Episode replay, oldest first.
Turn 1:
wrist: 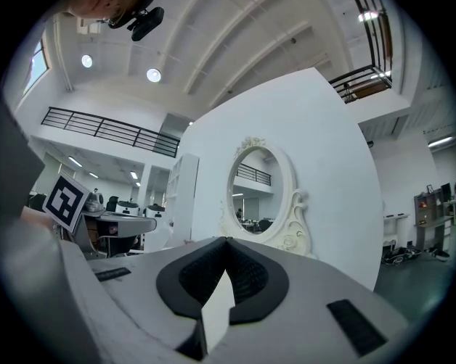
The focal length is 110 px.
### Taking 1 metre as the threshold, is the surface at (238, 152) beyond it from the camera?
nope

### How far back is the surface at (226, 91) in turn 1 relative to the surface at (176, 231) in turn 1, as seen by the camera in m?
2.75 metres

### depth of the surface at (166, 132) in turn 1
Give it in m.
4.15 metres

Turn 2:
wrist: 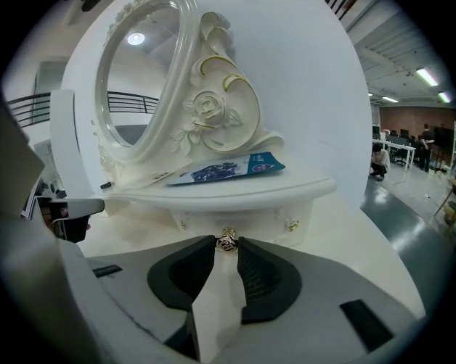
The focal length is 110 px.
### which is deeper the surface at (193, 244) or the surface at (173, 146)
the surface at (173, 146)

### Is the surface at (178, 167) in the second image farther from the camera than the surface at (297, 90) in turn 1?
nope

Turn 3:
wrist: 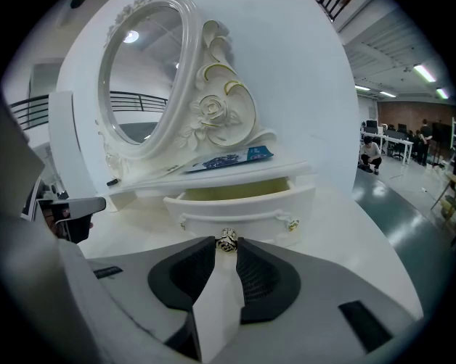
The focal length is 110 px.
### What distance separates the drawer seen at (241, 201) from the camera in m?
0.10 metres

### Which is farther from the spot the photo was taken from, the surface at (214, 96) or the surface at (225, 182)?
the surface at (214, 96)

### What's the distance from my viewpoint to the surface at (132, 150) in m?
0.28 metres

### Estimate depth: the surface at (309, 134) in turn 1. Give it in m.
0.47 metres

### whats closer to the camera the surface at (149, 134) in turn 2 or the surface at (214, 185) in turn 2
the surface at (214, 185) in turn 2

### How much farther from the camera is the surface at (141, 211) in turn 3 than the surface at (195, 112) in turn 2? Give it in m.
0.10 metres

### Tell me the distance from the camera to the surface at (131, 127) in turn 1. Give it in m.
2.86 metres

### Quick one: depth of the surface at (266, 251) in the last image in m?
0.07 metres

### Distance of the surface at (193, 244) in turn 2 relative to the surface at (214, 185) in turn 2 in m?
0.06 metres

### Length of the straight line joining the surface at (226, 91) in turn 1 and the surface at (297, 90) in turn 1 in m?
4.84 metres

